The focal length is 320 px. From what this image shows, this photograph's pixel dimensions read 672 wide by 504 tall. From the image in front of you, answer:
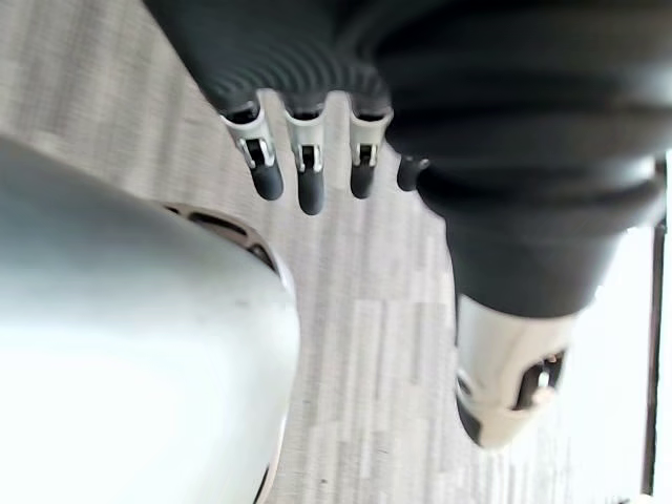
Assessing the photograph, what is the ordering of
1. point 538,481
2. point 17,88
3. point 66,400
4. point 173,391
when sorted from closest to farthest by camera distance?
point 66,400 < point 173,391 < point 17,88 < point 538,481

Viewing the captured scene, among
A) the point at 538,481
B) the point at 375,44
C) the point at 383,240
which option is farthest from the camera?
the point at 538,481

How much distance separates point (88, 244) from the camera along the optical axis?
9.5cm

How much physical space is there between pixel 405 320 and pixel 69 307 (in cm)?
79.8

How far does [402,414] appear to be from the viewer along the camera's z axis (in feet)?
2.69

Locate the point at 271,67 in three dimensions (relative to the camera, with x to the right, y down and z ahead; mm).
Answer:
(-19, -49, 80)

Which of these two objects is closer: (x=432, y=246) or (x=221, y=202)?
(x=221, y=202)

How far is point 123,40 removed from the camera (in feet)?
1.72

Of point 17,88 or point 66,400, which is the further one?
point 17,88

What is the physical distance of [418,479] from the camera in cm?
84.4

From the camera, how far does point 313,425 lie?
27.08 inches

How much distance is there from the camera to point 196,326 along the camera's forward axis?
0.12 meters

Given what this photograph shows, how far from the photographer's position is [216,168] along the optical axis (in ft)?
1.95

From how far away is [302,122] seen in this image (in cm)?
14.6

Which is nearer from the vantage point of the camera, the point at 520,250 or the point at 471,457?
the point at 520,250

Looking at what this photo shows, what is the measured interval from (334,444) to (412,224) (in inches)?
22.48

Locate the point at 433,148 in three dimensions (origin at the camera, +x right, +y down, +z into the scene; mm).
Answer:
(17, -23, 64)

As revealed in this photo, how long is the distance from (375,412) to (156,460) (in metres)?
0.75

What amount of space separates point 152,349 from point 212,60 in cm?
8.6

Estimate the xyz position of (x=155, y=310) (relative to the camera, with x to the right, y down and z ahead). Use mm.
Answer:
(-62, 16, 104)

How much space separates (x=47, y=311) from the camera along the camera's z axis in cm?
8.2

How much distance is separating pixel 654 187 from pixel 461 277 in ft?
0.12

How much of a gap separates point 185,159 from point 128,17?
24.4cm
